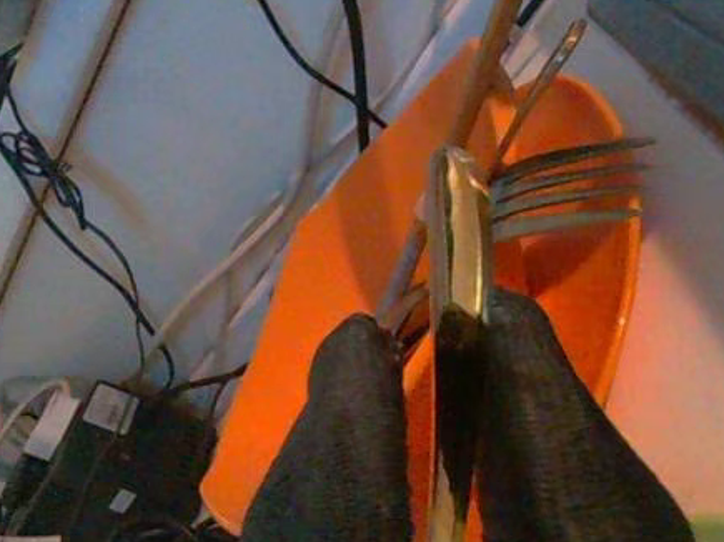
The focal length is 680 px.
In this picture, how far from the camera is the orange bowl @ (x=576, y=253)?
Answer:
0.224 m.
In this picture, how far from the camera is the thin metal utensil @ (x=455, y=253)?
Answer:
0.091 m.
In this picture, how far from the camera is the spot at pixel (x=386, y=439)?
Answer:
0.070 m.
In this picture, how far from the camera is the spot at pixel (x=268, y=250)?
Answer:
0.471 m.
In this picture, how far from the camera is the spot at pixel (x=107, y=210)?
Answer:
0.463 m.
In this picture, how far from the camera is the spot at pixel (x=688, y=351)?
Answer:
0.174 m.
